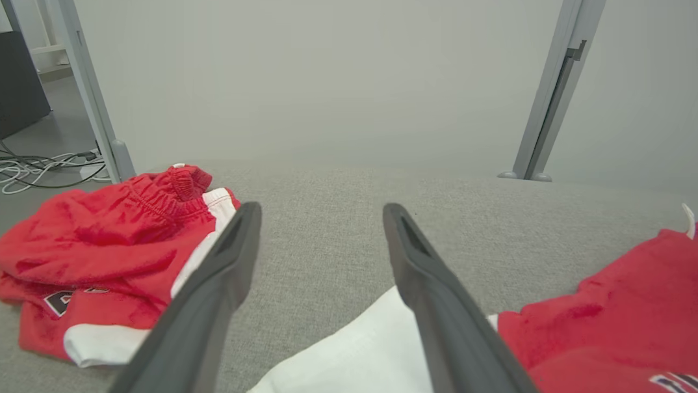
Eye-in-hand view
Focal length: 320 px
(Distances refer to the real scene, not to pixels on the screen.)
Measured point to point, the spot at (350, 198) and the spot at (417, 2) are 0.42 m apart.
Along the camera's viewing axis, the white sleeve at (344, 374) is 0.18 m out.
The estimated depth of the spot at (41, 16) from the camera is 2.31 m.
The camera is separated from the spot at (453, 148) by 0.68 m.
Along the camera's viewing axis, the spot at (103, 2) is 0.62 m out.
